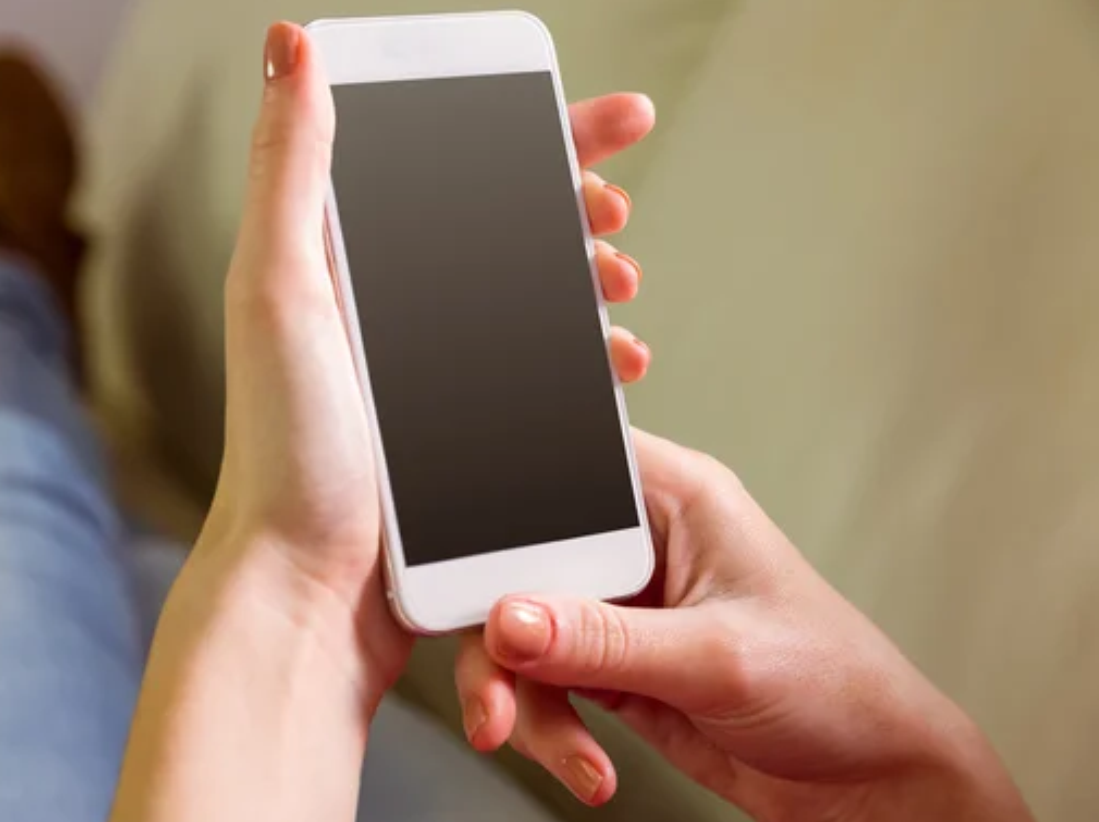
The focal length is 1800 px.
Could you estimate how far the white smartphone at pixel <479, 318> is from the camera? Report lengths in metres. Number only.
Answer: 0.412
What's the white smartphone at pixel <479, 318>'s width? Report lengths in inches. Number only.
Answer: 2.2
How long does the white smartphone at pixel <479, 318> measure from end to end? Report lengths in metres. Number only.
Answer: 0.132
